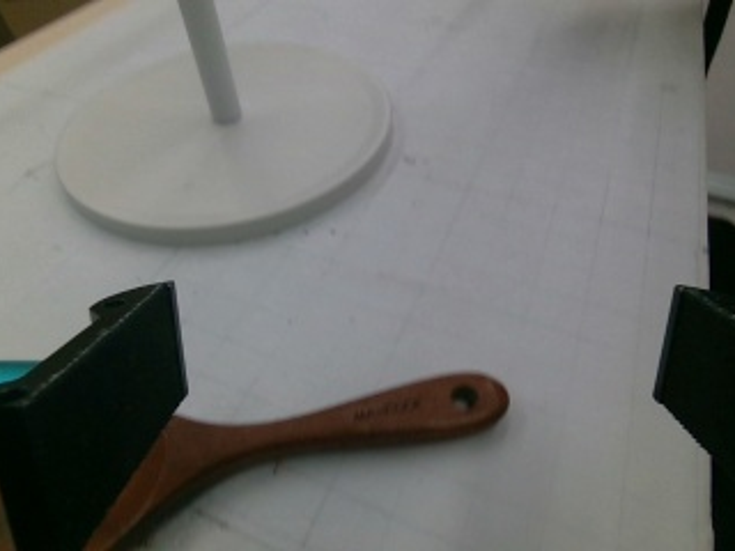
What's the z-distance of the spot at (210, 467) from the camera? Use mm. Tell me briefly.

Relative to the camera, the spot at (210, 467) sits at a depth of 170 mm.

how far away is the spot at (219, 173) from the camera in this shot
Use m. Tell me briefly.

Relative to the camera, the spot at (219, 173) sits at a depth of 0.279 m.

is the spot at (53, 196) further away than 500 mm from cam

No

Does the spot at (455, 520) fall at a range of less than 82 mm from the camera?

No

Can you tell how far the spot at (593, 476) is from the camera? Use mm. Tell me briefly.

The spot at (593, 476) appears at a camera distance of 175 mm.

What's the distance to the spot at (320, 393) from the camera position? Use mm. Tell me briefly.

The z-distance from the camera to the spot at (320, 393) is 200 mm.

